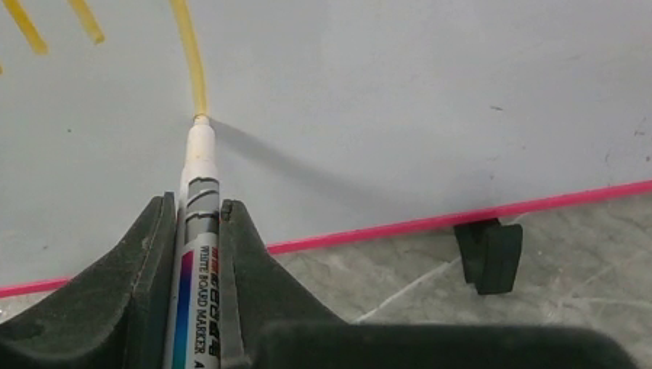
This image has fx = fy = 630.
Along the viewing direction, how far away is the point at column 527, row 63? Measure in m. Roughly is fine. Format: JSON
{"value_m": 0.19}
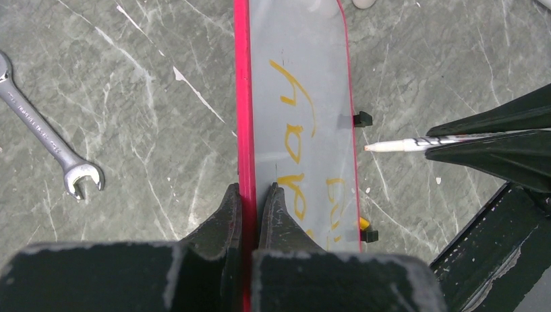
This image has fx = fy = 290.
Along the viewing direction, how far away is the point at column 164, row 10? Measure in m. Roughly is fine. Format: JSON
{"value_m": 0.39}
